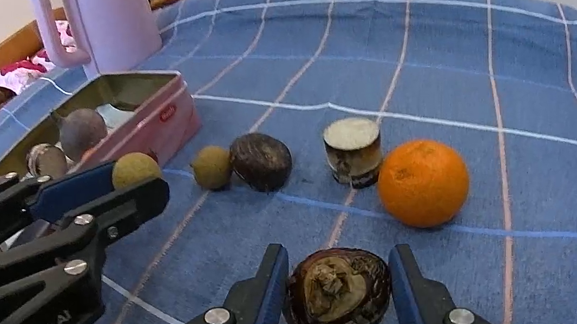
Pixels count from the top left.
Is the orange at (423, 183) small enough across to fit a 3 cm opening? Answer: no
How far into the scene is the tall pink kettle at (113, 27), counting from the camera? Answer: 35.5 cm
